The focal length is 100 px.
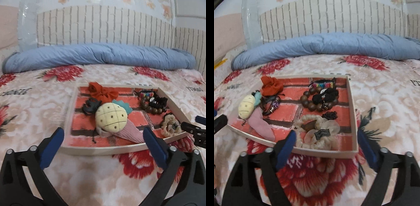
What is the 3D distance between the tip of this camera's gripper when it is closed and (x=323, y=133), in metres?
0.035

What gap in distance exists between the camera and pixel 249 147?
164 mm

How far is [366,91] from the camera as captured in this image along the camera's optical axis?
0.267 meters

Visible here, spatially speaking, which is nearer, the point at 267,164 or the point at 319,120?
the point at 267,164

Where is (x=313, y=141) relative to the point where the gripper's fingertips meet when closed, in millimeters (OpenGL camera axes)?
(-19, -28, -30)

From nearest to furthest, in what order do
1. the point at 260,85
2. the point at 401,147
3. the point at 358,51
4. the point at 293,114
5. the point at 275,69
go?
1. the point at 401,147
2. the point at 293,114
3. the point at 260,85
4. the point at 275,69
5. the point at 358,51

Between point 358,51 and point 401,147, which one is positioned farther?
point 358,51

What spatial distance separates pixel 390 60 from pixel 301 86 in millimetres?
677

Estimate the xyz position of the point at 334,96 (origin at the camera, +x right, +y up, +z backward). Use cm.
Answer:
(4.0, 1.5, -21.6)

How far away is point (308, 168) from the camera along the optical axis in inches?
5.30

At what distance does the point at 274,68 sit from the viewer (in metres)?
0.516

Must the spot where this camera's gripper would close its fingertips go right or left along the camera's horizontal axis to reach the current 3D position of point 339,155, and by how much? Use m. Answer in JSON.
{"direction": "right", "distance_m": 0.019}

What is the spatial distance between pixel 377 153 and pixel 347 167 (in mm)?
92

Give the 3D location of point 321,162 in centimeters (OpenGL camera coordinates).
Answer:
(0.6, -10.0, -14.2)

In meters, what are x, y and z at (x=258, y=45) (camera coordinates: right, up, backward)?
(-0.792, 0.751, -0.947)

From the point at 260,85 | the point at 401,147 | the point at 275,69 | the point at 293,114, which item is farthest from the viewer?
the point at 275,69

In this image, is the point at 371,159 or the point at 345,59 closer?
the point at 371,159

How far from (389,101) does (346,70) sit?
22.6 centimetres

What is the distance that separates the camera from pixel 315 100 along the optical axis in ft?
0.728

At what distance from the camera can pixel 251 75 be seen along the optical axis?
52.0cm

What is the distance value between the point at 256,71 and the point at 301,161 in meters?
0.675

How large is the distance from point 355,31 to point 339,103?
100.3 centimetres

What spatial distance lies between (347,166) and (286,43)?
2.612 feet

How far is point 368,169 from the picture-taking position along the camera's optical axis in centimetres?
11.7

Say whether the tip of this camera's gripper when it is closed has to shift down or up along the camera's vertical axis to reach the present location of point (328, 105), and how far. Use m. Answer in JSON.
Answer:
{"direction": "up", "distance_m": 0.033}

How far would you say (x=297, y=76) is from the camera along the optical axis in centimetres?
32.1

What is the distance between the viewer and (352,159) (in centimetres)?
13.8
